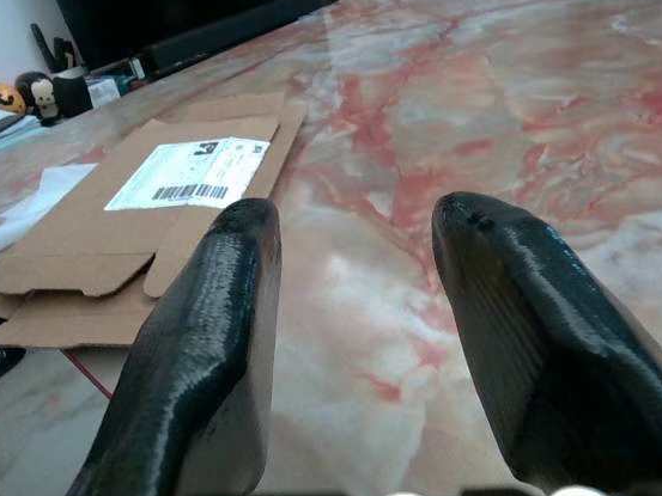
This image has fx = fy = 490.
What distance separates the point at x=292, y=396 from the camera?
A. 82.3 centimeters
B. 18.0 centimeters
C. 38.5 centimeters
B

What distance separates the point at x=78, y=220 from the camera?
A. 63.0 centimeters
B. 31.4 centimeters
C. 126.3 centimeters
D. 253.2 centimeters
B

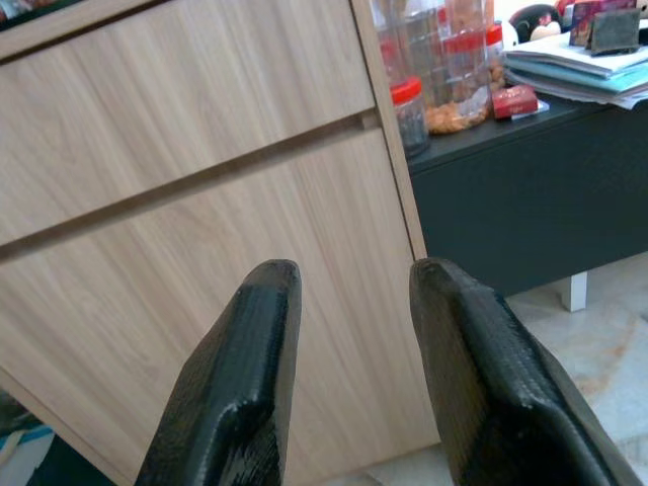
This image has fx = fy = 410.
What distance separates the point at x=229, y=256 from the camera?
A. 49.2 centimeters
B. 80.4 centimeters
A

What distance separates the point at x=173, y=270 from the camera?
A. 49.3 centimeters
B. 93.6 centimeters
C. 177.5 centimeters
A

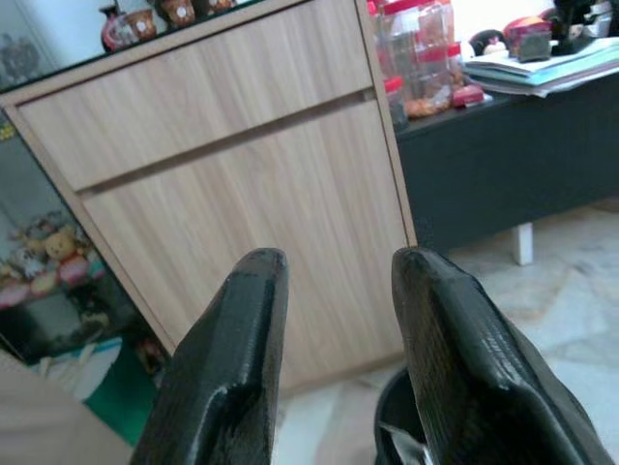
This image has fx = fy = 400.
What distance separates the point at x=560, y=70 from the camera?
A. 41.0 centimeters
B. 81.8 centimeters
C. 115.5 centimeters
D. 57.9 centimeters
B

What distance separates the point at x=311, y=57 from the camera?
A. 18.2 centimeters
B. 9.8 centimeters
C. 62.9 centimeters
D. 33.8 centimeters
C

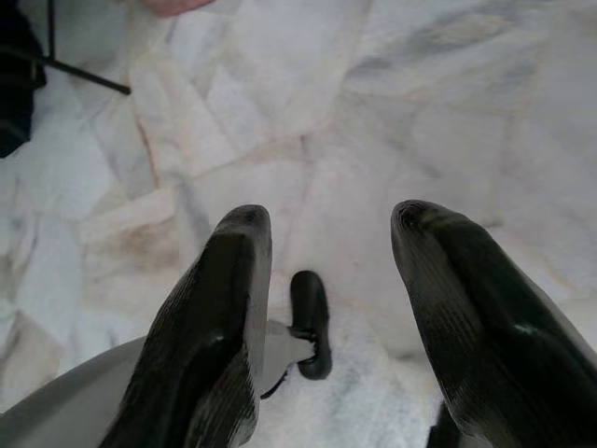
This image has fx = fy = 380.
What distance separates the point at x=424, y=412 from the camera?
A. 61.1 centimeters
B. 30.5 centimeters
A

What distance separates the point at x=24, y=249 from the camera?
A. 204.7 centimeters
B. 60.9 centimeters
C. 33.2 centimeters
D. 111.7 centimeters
D

